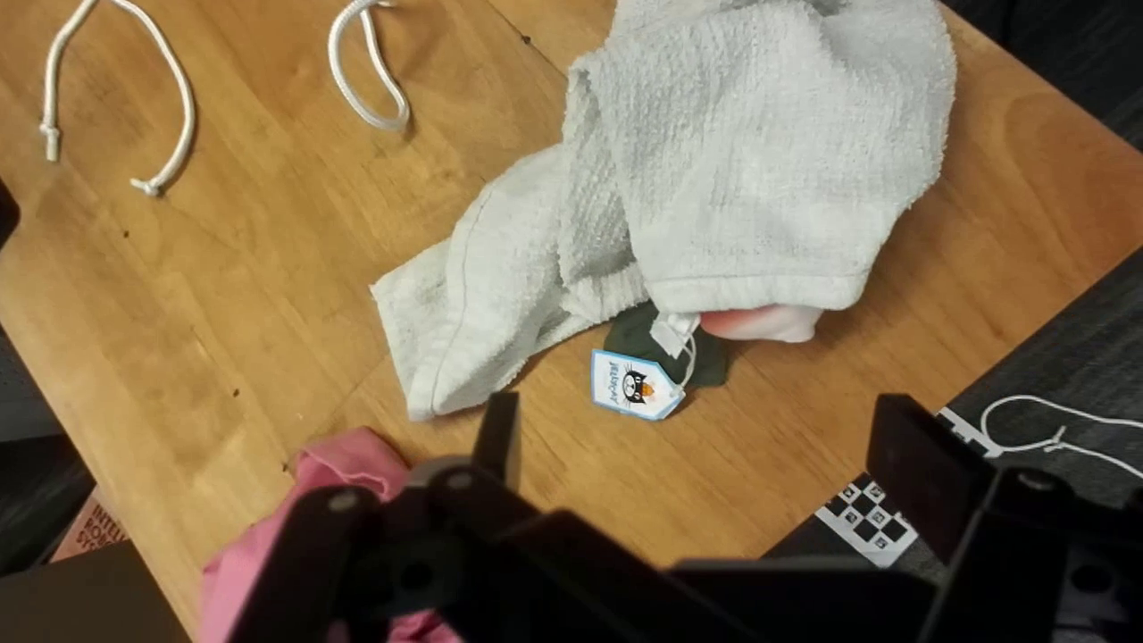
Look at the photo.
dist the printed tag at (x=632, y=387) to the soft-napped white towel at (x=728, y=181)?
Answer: 4.9 inches
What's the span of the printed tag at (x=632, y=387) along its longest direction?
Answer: 2.0 inches
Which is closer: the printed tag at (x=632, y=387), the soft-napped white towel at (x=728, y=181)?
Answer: The soft-napped white towel
